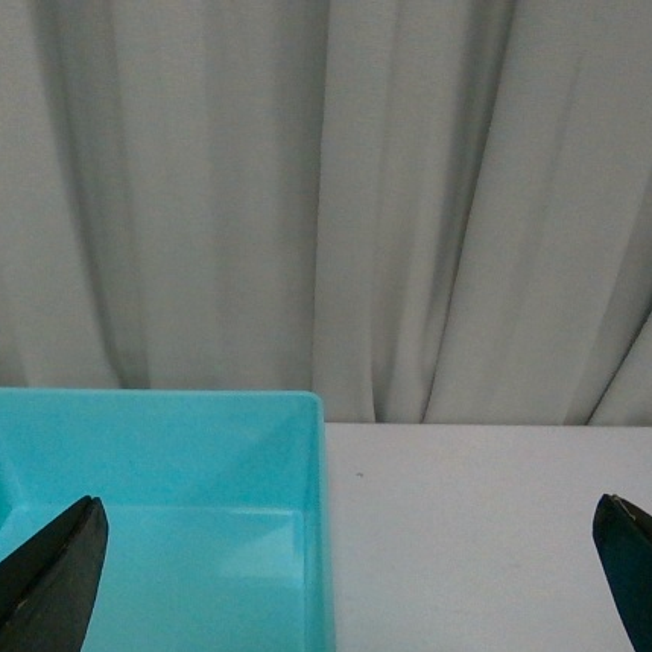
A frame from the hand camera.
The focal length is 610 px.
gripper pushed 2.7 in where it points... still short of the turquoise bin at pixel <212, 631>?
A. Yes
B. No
A. Yes
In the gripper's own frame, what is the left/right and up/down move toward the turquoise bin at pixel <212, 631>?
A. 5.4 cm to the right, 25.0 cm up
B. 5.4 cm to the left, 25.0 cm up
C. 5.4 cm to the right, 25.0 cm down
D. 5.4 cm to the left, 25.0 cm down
D. 5.4 cm to the left, 25.0 cm down
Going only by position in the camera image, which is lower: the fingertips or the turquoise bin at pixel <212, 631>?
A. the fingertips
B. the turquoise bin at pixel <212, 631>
B. the turquoise bin at pixel <212, 631>
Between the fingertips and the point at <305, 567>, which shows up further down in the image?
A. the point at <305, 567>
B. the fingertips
A. the point at <305, 567>
